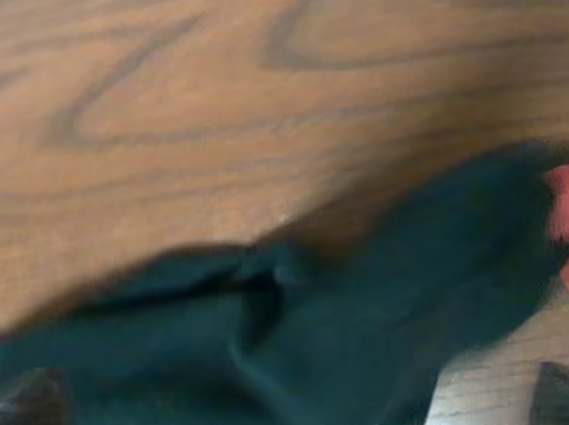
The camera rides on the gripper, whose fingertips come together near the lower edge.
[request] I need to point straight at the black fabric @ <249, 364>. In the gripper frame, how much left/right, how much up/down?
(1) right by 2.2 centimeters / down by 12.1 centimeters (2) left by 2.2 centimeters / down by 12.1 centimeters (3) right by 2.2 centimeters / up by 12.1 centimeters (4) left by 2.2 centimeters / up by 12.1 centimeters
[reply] 2
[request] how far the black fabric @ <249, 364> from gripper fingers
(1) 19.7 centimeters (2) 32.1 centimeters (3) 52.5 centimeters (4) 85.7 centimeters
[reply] 1
